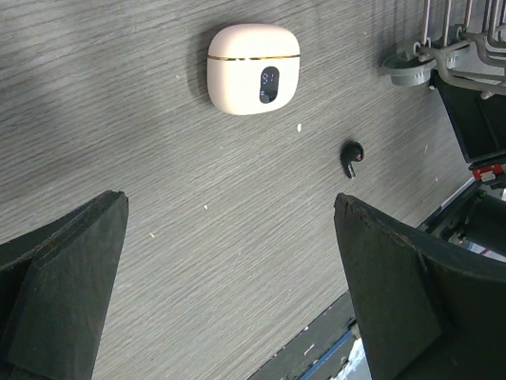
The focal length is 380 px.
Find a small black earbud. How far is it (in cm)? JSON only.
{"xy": [353, 151], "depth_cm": 27.7}
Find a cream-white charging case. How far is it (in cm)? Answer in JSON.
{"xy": [253, 58], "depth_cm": 17.7}
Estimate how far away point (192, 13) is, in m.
0.177
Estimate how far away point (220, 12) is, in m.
0.185
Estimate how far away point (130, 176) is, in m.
0.183
